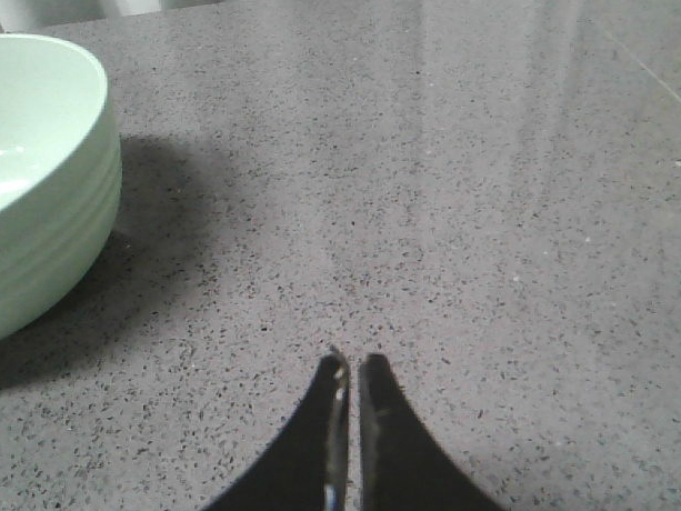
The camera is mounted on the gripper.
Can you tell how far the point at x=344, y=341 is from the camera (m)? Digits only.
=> 0.263
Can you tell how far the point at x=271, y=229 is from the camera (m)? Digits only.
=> 0.323
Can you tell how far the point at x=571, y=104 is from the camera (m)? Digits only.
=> 0.386
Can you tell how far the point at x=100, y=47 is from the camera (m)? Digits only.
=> 0.517
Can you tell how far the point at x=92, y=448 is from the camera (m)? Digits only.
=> 0.236
